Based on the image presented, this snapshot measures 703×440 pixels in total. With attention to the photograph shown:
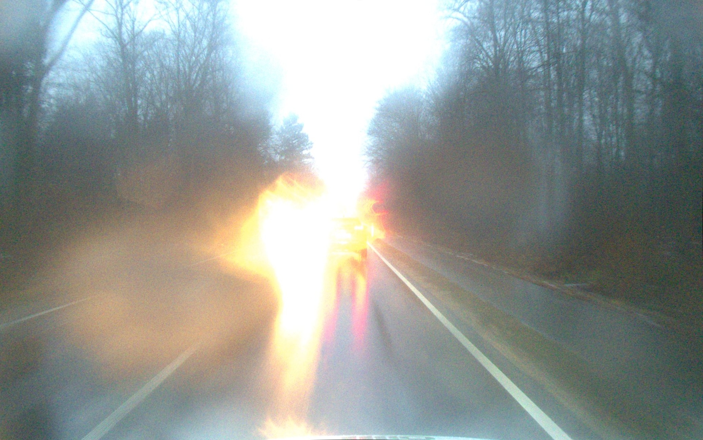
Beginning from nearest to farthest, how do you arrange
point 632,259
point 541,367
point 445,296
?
point 541,367 < point 445,296 < point 632,259

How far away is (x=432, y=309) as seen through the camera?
10.3 m

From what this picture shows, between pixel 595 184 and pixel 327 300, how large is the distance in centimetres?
1279

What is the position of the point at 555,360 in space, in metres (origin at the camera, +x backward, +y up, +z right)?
(-6.74, -1.56, 2.26)

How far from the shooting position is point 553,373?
613 centimetres

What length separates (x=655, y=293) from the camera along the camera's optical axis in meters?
16.1

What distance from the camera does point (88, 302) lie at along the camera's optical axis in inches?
451

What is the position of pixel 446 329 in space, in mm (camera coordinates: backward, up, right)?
(-8810, -1599, 1329)

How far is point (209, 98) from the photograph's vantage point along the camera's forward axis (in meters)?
54.9

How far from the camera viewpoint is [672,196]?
1666 centimetres

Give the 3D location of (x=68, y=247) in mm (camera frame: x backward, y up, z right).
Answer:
(-25062, -1255, -12233)

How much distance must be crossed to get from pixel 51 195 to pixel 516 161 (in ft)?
105

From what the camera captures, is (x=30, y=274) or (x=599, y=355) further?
(x=30, y=274)

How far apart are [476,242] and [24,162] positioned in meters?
28.0

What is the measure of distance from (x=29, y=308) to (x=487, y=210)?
1337 inches

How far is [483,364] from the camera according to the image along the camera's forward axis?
20.9 feet

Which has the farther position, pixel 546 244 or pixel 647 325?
pixel 546 244

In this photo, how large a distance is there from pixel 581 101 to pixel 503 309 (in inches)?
512

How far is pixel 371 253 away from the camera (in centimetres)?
2105

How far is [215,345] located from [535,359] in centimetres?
374

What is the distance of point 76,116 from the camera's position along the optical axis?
26754 millimetres

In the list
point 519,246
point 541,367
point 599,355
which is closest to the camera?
point 541,367
